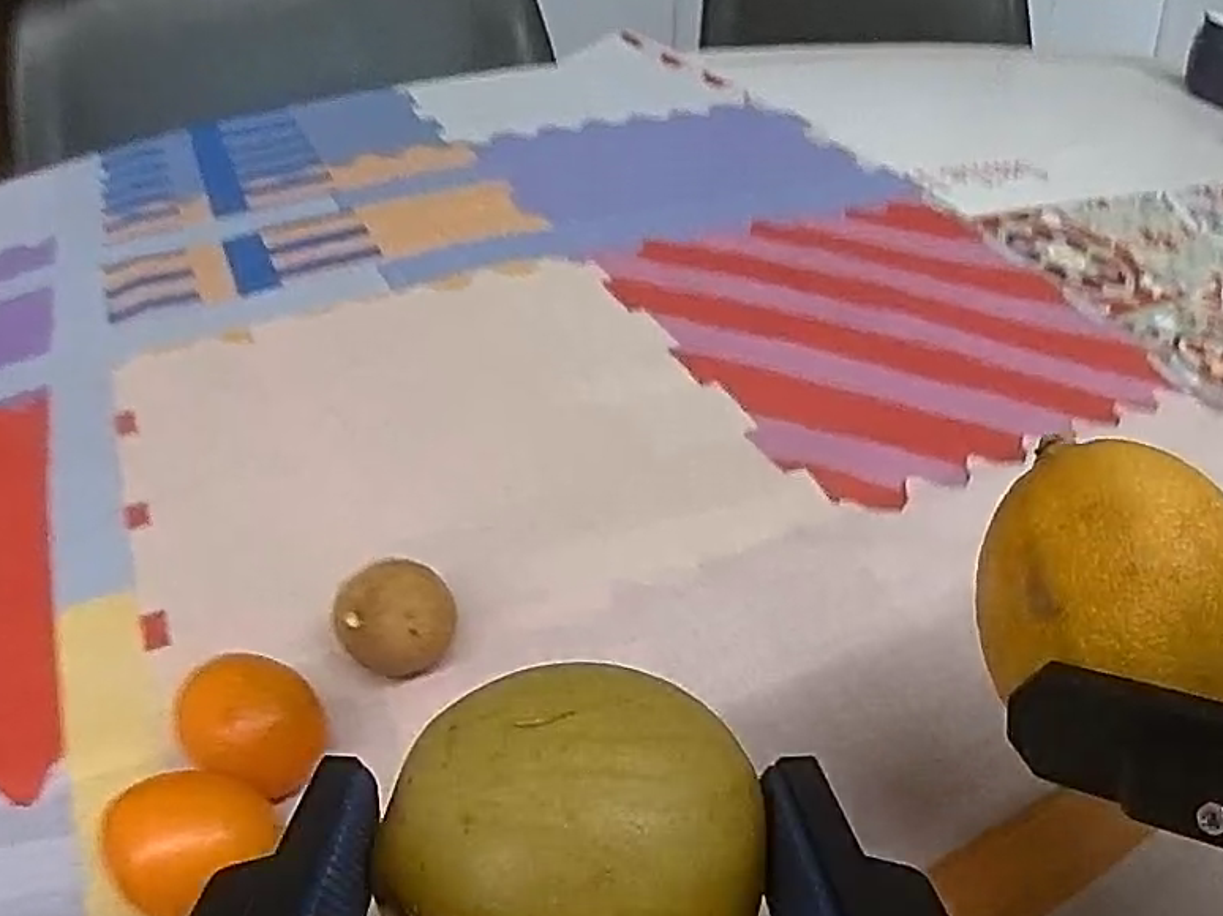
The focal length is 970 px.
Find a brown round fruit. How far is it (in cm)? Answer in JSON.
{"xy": [392, 616], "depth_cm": 22.1}
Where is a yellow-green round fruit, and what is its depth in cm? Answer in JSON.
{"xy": [571, 850], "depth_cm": 9.7}
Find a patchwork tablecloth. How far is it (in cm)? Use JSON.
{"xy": [421, 439], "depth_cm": 30.3}
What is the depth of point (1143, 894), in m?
0.187
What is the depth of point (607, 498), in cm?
28.4
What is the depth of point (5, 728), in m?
0.217
